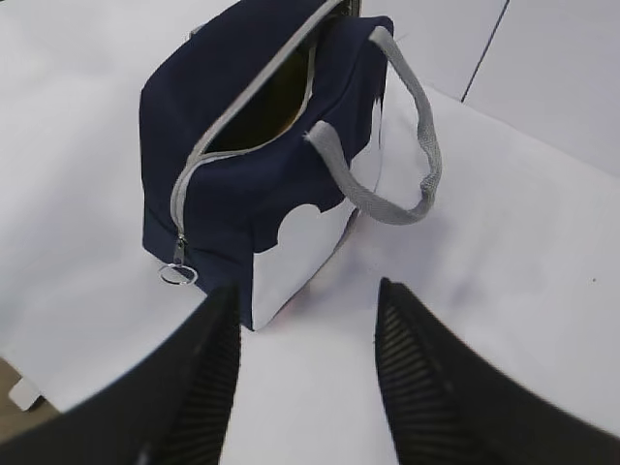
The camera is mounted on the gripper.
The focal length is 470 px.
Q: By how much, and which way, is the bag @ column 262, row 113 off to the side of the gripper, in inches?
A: My estimate is 1.1 in left.
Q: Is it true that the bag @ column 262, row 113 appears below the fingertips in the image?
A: No.
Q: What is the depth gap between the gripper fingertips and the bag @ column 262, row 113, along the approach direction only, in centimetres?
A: 25.6 cm along the approach axis.
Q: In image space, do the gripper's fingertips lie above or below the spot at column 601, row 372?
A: The gripper's fingertips appear above the spot at column 601, row 372 in the image.
